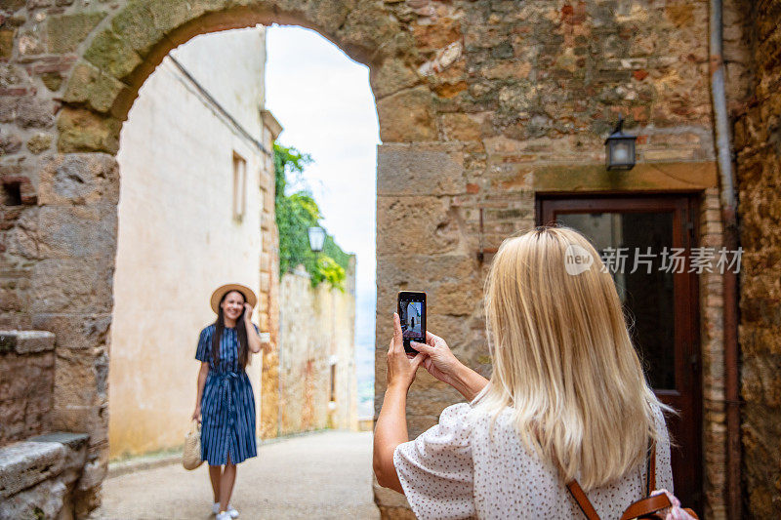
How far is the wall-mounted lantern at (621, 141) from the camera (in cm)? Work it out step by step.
Endpoints: (620, 116), (620, 169)
Physical size ≈ 28.2 cm
Size in pixels = 169 - 116 = 53 px
Focal length ≈ 590 px
Depth = focal length · physical size / size in pixels = 590 · 28.2 / 53 = 313.9 cm
